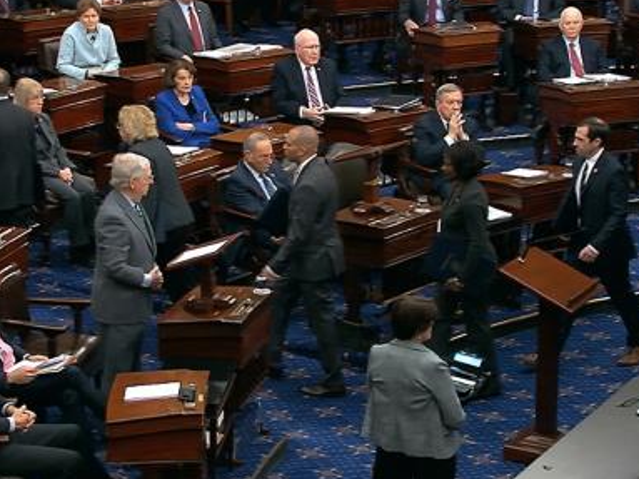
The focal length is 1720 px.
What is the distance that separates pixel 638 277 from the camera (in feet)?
33.6

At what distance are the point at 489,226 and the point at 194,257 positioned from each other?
2.42 m

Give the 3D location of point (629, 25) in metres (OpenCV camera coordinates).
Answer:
(2.34, -1.61, 13.02)

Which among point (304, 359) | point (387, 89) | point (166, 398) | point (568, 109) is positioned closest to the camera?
point (166, 398)

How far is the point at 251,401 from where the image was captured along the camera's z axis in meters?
8.15

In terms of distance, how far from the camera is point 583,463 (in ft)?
21.1

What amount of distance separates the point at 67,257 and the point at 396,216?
2290 millimetres

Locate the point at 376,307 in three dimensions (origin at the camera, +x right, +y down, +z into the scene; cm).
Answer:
(32, 39, 976)

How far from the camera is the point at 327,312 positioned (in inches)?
331

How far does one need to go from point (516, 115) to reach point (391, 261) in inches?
160

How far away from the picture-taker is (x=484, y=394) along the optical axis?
8600 millimetres

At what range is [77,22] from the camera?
37.8ft

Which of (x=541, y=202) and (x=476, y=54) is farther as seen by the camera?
(x=476, y=54)

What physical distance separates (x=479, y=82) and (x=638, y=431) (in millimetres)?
6164

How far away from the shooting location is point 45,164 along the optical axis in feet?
33.3

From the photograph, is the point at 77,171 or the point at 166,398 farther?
the point at 77,171

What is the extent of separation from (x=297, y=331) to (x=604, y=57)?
15.7 feet

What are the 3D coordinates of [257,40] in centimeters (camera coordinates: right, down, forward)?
(-52, -166, 1438)

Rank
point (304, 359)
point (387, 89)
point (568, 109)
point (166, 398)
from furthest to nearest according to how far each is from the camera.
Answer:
1. point (387, 89)
2. point (568, 109)
3. point (304, 359)
4. point (166, 398)

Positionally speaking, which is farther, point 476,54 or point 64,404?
point 476,54

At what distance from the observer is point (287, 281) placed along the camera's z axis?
27.7 feet

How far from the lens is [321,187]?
8212 millimetres

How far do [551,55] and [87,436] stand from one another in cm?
576
